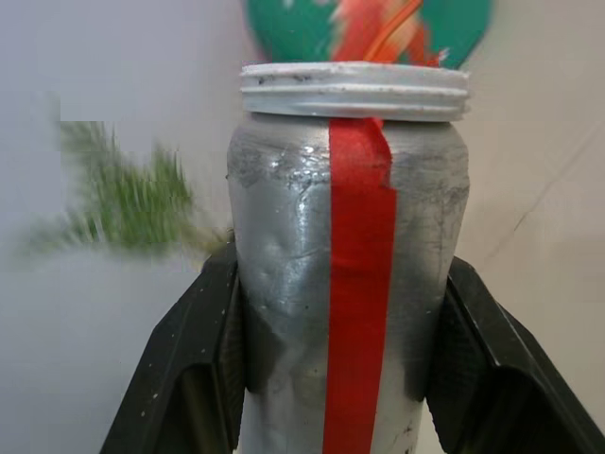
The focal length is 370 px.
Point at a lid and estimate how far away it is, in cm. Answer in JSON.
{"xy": [347, 89], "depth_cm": 5.7}
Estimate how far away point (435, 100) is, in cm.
6.1
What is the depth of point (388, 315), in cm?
6.4
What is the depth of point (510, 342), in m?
0.061
